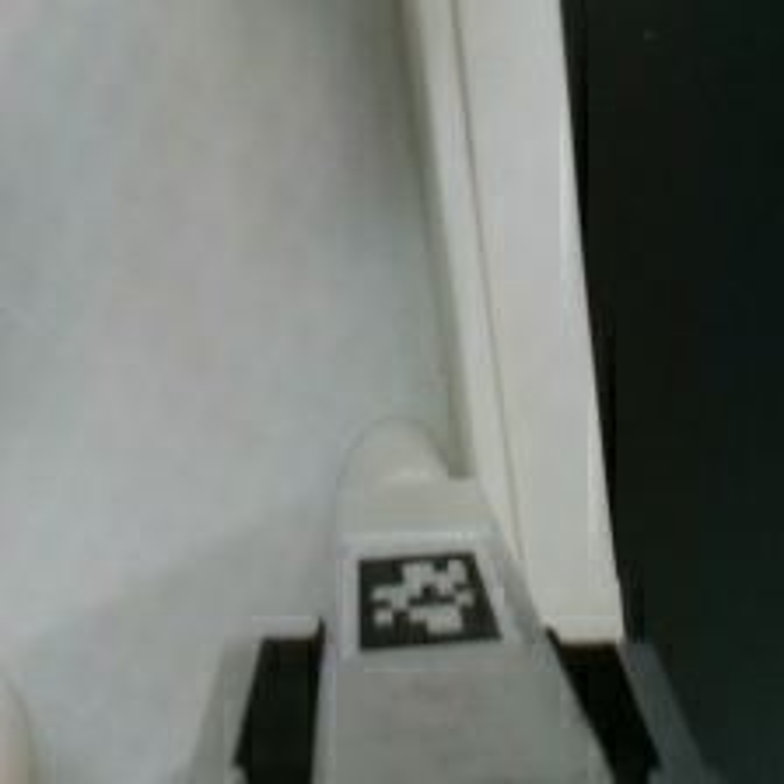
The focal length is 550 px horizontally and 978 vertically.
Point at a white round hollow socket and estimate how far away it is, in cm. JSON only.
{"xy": [397, 453], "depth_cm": 14.3}
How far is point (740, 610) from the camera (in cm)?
16.6
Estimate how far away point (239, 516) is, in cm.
14.3
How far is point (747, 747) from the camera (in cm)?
17.2
